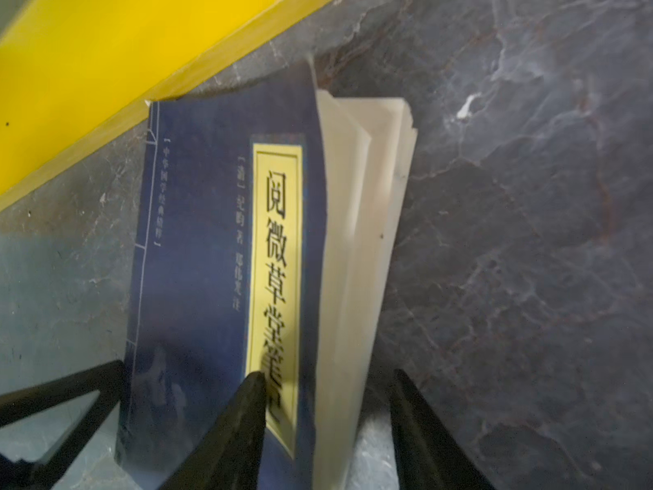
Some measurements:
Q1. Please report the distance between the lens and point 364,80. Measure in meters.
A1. 0.097 m

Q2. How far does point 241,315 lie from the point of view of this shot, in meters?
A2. 0.108 m

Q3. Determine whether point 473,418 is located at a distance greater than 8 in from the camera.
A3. no

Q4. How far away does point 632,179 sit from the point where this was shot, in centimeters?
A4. 6.9 cm

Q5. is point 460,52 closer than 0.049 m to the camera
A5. no

